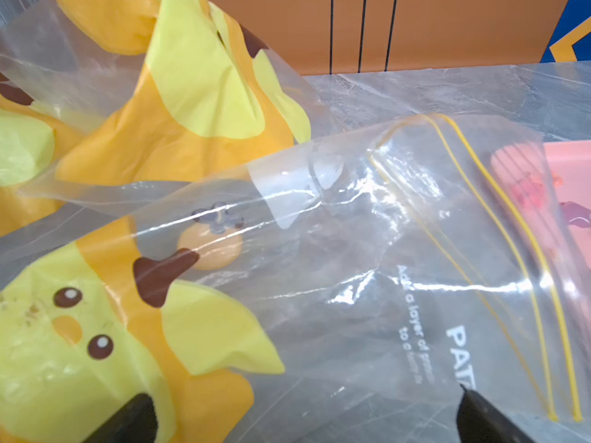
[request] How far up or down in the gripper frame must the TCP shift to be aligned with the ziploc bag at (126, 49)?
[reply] 9.2 centimeters up
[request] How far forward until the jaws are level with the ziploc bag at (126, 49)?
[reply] 7.5 centimeters
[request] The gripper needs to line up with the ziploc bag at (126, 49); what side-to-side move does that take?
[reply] 7.0 centimeters to the left
